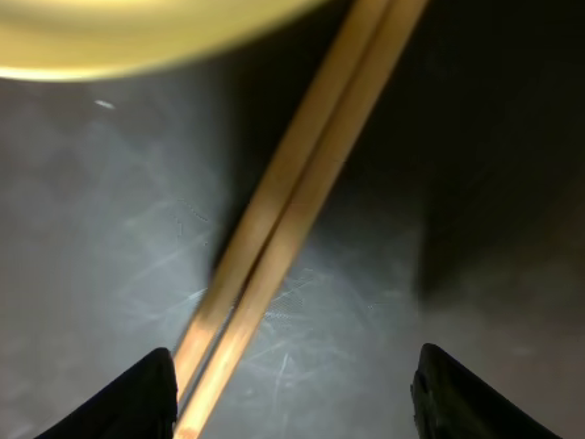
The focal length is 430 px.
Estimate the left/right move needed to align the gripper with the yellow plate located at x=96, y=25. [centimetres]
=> 4 cm to the left
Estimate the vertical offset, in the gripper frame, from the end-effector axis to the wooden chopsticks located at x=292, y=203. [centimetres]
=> 3 cm up
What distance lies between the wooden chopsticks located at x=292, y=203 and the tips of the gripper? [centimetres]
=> 4 cm
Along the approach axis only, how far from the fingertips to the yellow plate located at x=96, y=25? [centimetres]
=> 3 cm
